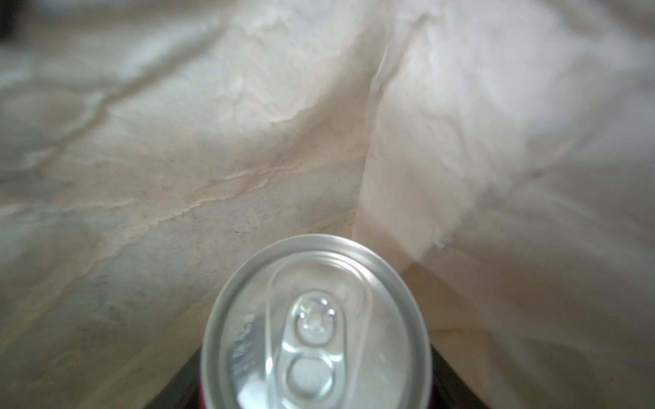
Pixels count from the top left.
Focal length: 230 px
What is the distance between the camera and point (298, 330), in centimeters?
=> 6.3cm
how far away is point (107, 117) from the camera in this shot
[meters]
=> 0.060m
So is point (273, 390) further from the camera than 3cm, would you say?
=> yep
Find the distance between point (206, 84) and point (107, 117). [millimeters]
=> 27mm
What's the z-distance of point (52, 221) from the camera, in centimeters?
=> 7.5cm
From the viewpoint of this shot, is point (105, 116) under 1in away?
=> nope
